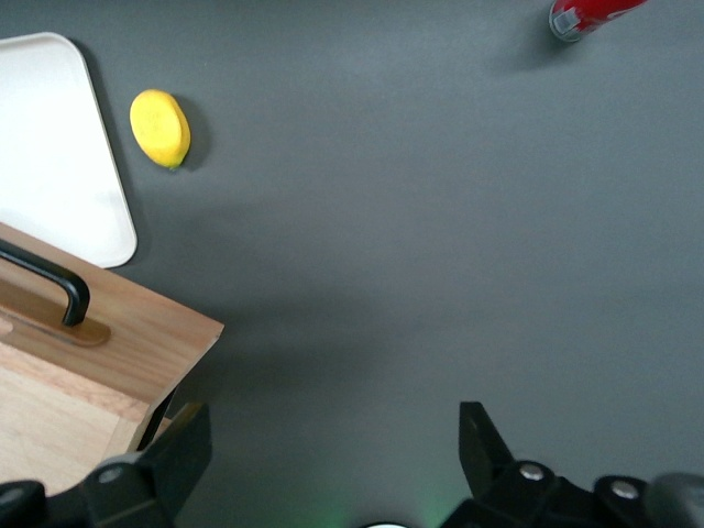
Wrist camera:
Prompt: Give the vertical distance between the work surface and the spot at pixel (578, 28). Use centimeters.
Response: Roughly 4.0 cm

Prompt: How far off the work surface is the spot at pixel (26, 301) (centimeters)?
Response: Roughly 27.2 cm

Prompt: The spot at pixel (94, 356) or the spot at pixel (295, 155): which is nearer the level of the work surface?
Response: The spot at pixel (295, 155)

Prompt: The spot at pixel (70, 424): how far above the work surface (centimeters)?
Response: Roughly 23.1 cm

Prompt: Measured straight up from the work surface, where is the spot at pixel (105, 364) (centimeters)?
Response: Roughly 28.9 cm

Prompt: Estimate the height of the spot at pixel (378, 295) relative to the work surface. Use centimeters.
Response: Roughly 0.0 cm

